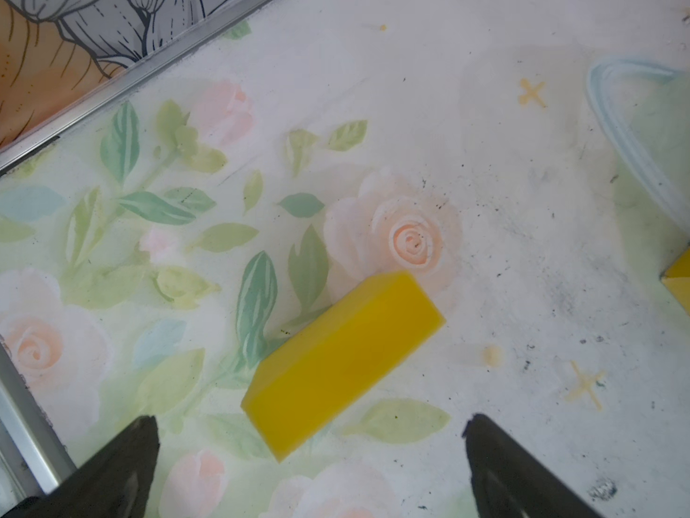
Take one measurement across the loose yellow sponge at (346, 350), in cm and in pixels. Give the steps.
Real size ≈ 8.4 cm
Edges: (253, 425), (422, 289)
Apparent size = √((422 − 253)² + (425 − 289)²) = 217 px
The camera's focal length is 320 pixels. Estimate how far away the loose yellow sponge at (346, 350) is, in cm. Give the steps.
Distance = focal length × real size ÷ apparent size = 320 × 8.4 ÷ 217 = 12.4 cm
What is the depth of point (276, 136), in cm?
20.6
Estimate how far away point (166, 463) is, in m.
0.18
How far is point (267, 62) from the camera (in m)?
0.21
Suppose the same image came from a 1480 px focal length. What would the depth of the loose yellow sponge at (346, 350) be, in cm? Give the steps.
Distance = focal length × real size ÷ apparent size = 1480 × 8.4 ÷ 217 = 57.3 cm
